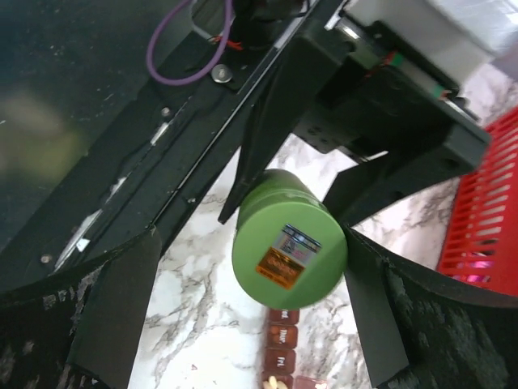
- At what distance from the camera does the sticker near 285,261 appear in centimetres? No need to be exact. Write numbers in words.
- Thirteen centimetres
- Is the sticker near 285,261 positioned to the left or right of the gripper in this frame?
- Right
